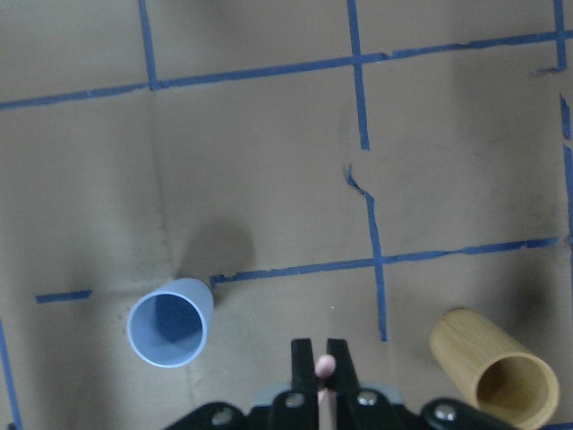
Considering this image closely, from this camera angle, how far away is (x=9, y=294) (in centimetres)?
51.9

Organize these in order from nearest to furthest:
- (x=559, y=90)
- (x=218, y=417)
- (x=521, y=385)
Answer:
(x=218, y=417) < (x=521, y=385) < (x=559, y=90)

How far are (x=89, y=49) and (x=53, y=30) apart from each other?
0.158ft

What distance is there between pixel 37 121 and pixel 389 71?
16.68 inches

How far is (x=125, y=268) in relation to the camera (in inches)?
20.17

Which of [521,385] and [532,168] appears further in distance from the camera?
[532,168]

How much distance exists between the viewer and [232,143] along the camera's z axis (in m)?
0.494

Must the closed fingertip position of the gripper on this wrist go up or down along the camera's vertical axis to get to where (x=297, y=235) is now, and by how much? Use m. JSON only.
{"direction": "up", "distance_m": 0.032}

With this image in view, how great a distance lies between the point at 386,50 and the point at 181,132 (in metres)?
0.259

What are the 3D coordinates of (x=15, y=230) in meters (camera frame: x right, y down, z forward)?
(-0.342, 0.023, 0.511)

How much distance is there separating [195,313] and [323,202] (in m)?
0.211

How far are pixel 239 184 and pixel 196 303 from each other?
0.510ft

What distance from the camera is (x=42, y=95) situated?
1.616 ft

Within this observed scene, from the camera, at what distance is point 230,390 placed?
0.525 m

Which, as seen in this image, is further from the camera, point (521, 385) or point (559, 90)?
point (559, 90)

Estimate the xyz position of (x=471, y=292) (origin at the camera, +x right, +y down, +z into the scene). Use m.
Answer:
(0.219, 0.098, 0.505)

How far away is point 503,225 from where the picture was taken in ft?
1.630

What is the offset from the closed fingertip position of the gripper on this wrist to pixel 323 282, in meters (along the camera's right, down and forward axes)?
(0.028, 0.027, 0.349)

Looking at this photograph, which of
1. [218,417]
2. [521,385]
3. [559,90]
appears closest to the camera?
[218,417]

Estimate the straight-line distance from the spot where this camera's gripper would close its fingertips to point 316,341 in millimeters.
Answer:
371

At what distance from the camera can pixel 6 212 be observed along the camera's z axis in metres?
0.509

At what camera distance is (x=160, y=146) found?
0.496 m

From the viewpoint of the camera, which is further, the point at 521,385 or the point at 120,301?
the point at 120,301

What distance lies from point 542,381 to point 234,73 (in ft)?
1.508

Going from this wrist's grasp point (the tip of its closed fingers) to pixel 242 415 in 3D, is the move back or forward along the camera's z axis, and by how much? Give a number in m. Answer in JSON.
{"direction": "back", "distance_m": 0.053}

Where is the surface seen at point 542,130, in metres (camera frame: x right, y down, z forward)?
(0.294, -0.096, 0.485)

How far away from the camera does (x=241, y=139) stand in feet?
1.618
